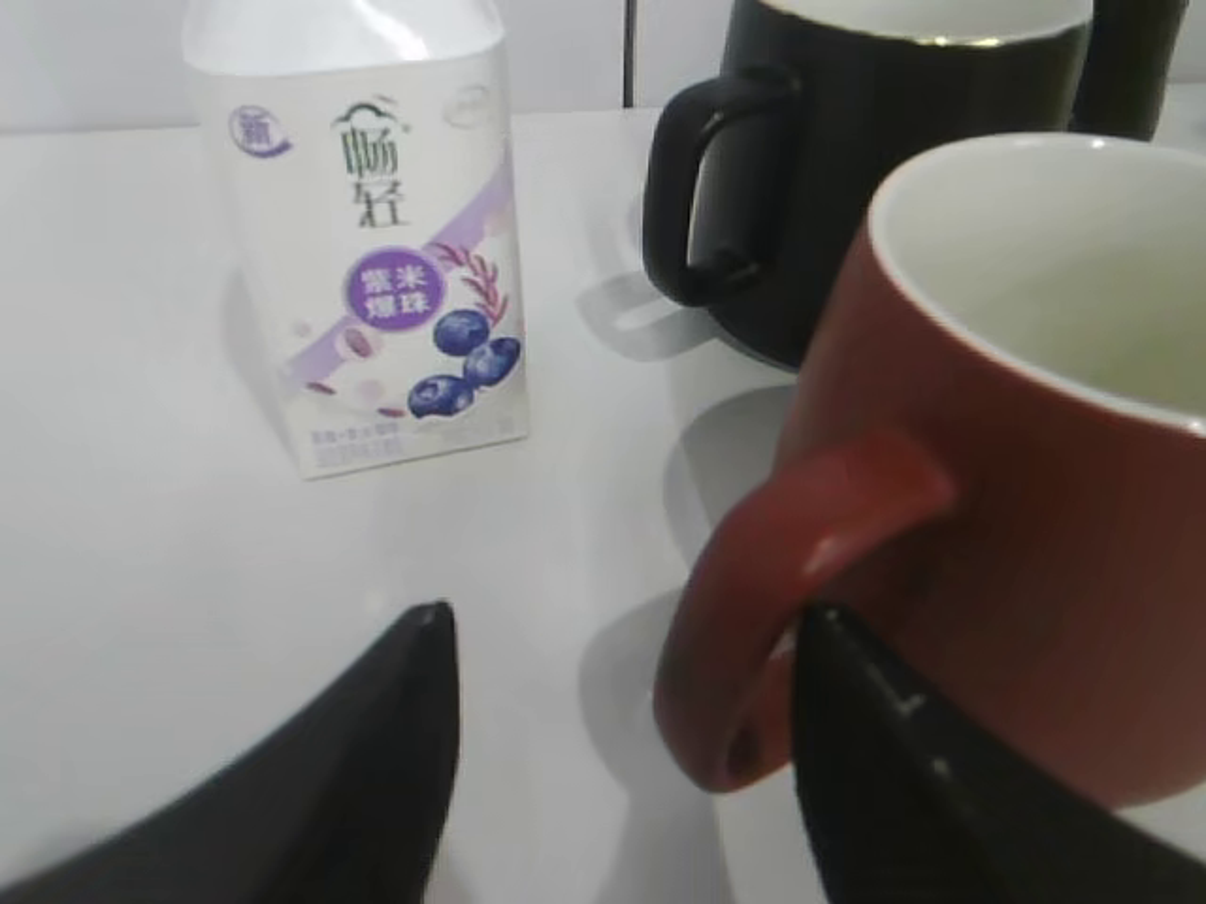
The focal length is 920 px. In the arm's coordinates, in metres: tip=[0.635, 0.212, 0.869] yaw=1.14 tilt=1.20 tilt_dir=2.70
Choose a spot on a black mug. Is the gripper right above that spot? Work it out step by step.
Black mug: pixel (831, 93)
Where the gripper would land: (608, 826)
Error right in the image ≈ 0.046 m
Error up in the image ≈ 0.130 m
Image right, in the arm's axes = (cos(yaw), sin(yaw)) = (cos(1.14), sin(1.14)) = (0.418, 0.909)
Image up, in the arm's axes = (-sin(yaw), cos(yaw)) = (-0.909, 0.418)
Move = error right * image right + error up * image up = 0.046 * (0.418, 0.909) + 0.130 * (-0.909, 0.418) = (-0.099, 0.096) m
Goal = tip + move = (0.635, 0.212) + (-0.099, 0.096) = (0.536, 0.308) m
Length of the move = sqrt((-0.099)^2 + 0.096^2) = 0.138 m
Lined up (within 0.02 m)? 0.138 >= 0.02, so no
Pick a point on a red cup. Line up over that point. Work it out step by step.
Red cup: pixel (986, 484)
Where the gripper would land: (608, 826)
Error right in the image ≈ 0.045 m
Error up in the image ≈ 0.014 m
Image right, in the arm's axes = (cos(yaw), sin(yaw)) = (cos(1.14), sin(1.14)) = (0.418, 0.909)
Image up, in the arm's axes = (-sin(yaw), cos(yaw)) = (-0.909, 0.418)
Move = error right * image right + error up * image up = 0.045 * (0.418, 0.909) + 0.014 * (-0.909, 0.418) = (0.006, 0.047) m
Goal = tip + move = (0.635, 0.212) + (0.006, 0.047) = (0.641, 0.259) m
Length of the move = sqrt(0.006^2 + 0.047^2) = 0.047 m
Lined up before moving (within 0.02 m)? 0.047 >= 0.02, so no
